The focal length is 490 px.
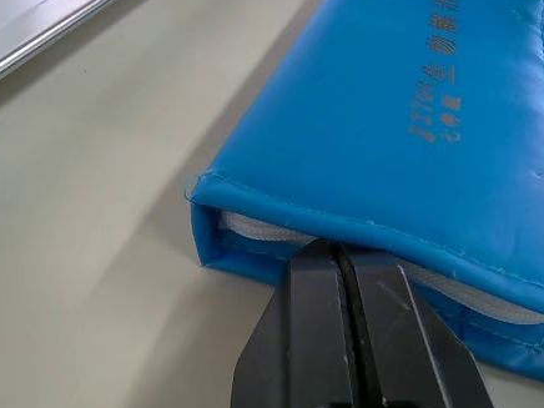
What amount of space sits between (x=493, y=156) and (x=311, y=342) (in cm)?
7.2

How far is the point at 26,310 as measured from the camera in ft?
0.33

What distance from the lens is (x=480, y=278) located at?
86 mm

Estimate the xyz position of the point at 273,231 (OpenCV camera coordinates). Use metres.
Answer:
(0.001, 0.005, 0.097)

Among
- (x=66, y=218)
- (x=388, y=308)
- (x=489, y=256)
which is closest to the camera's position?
(x=388, y=308)

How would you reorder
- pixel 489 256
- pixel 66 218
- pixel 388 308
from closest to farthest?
pixel 388 308 → pixel 489 256 → pixel 66 218

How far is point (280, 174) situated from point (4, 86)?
9.6cm

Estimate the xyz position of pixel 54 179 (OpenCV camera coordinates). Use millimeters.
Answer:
(-54, -6, 124)

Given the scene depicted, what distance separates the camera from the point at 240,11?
197mm

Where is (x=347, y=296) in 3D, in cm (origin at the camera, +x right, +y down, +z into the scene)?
(1.1, 1.4, 7.4)

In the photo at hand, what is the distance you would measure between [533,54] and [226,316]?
0.421 feet

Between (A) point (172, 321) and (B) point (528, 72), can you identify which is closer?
(A) point (172, 321)

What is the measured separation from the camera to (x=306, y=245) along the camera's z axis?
0.10m

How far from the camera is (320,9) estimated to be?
0.509 feet

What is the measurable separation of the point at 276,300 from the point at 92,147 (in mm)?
81

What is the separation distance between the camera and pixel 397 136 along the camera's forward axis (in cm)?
11.0

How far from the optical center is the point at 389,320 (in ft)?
0.22

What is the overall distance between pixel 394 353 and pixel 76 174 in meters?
0.10

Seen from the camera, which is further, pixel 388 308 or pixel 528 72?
pixel 528 72

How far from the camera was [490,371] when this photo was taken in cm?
10.3

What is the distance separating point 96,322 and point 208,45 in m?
0.11

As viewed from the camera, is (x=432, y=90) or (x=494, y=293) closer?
(x=494, y=293)

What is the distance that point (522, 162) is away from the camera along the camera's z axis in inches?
4.38
